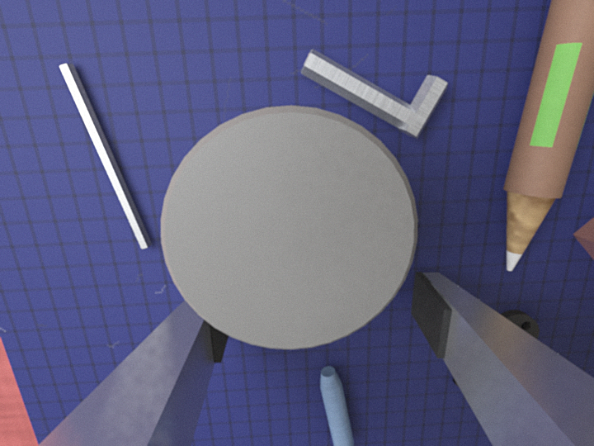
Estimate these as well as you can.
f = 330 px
Tell me the depth offset from the cylinder @ <289, 227> to pixel <520, 149>. (in cm) Round it.
Pixel <520, 149> is 4 cm farther back.

The plug @ <336, 407> farther than pixel <420, 26> by (cm)? Round it.
3 cm, approximately.

Looking at this photo, what's the depth of the hex key @ <375, 95> (cm)? Round it.
Approximately 10 cm.

